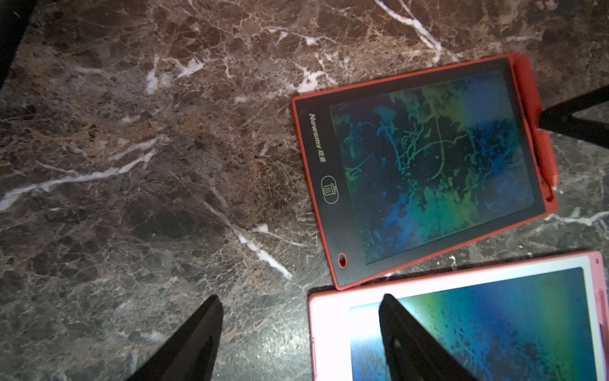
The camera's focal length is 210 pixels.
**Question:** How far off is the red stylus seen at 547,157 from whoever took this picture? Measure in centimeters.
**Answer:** About 19.5 cm from the camera.

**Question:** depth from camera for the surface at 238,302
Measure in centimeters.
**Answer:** About 15.5 cm.

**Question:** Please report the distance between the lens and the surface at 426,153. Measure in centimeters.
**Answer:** Close to 17.9 cm.

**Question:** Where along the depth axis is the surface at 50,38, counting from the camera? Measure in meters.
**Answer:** It's 0.145 m away.

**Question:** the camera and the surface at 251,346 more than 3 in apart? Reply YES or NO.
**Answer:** YES

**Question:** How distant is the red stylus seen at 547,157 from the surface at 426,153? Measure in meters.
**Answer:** Straight line: 0.123 m.

